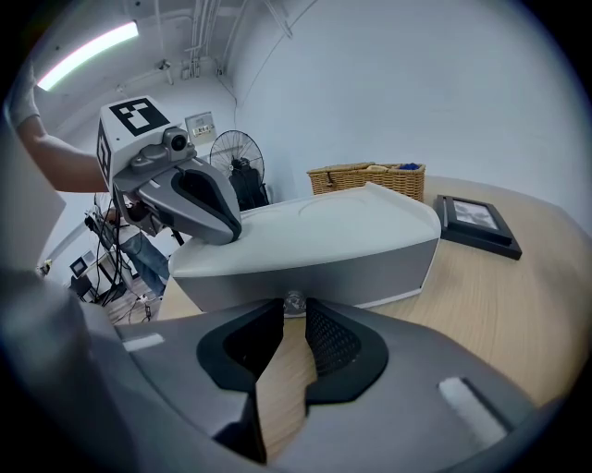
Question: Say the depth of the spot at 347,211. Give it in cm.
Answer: It's 14.3 cm away.

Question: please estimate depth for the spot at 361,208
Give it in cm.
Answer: Looks like 14.1 cm.

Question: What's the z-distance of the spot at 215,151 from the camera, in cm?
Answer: The camera is 142.3 cm from the spot at 215,151.

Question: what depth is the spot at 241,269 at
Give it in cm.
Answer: 10.1 cm, roughly.

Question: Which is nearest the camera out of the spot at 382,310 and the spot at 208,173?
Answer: Looks like the spot at 382,310.

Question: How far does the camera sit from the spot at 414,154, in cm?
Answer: About 51.6 cm from the camera.

